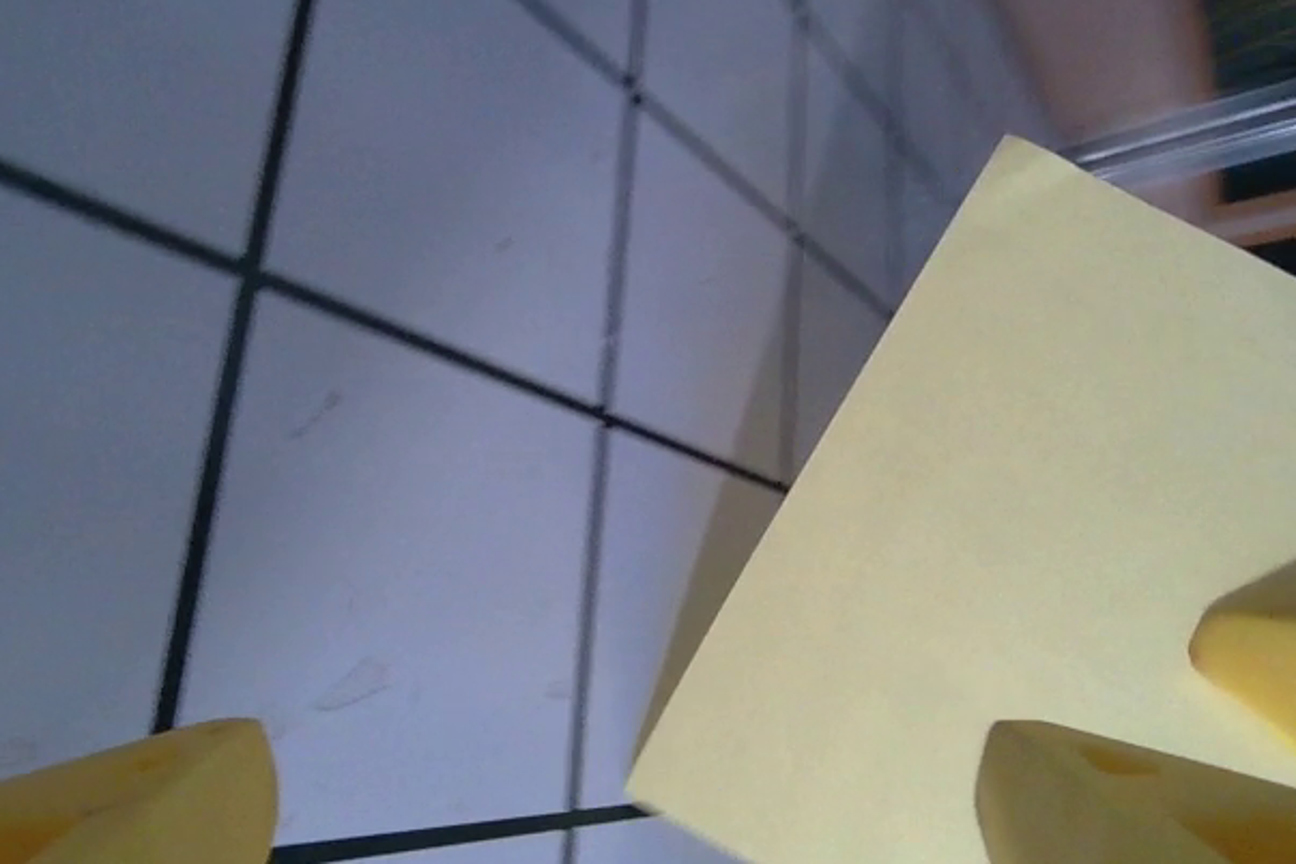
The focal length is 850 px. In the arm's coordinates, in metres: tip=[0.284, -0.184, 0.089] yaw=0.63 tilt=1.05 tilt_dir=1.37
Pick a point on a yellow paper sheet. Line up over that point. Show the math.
Yellow paper sheet: pixel (1056, 463)
Where the gripper would land: (242, 701)
Error right in the image ≈ 0.168 m
Error up in the image ≈ 0.052 m
Image right, in the arm's axes = (cos(yaw), sin(yaw)) = (cos(0.63), sin(0.63)) = (0.808, 0.589)
Image up, in the arm's axes = (-sin(yaw), cos(yaw)) = (-0.589, 0.808)
Move = error right × image right + error up × image up = 0.168 × (0.808, 0.589) + 0.052 × (-0.589, 0.808) = (0.105, 0.141) m
Target = tip + move = (0.284, -0.184) + (0.105, 0.141) = (0.389, -0.043) m
Distance to move = √(0.105² + 0.141²) = 0.176 m
Lined up already (within 0.02 m)? 0.176 ≥ 0.02, so no
